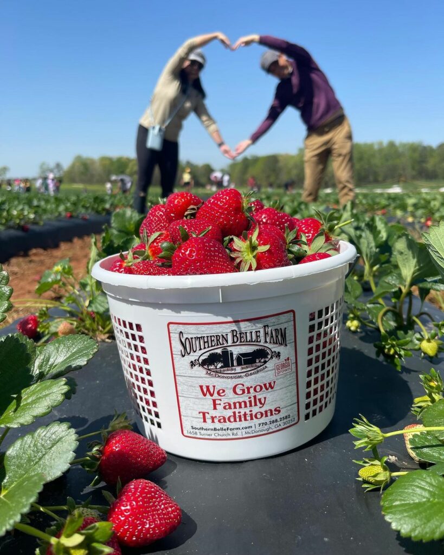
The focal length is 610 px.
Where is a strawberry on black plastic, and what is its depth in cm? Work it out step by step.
Position in the image: (123, 457)
Opposite edges: (84, 463), (165, 453)
Apparent size = √((165 − 84)² + (463 − 453)²) = 82 px
Physical size ≈ 5.9 cm
Distance from the camera = focal length × physical size ÷ apparent size = 610 × 5.9 ÷ 82 = 43.9 cm
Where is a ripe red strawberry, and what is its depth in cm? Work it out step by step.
Position in the image: (143, 514)
Opposite edges: (110, 522), (178, 505)
Apparent size = √((178 − 110)² + (522 − 505)²) = 70 px
Physical size ≈ 4.5 cm
Distance from the camera = focal length × physical size ÷ apparent size = 610 × 4.5 ÷ 70 = 39.2 cm
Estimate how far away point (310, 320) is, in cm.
45.8
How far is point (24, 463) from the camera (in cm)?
36.3
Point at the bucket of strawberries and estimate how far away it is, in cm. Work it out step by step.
Position in the image: (228, 324)
Opposite edges: (221, 191), (237, 459)
Apparent size = √((237 − 221)² + (459 − 191)²) = 268 px
Physical size ≈ 20.2 cm
Distance from the camera = focal length × physical size ÷ apparent size = 610 × 20.2 ÷ 268 = 46.0 cm
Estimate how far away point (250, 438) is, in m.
0.47
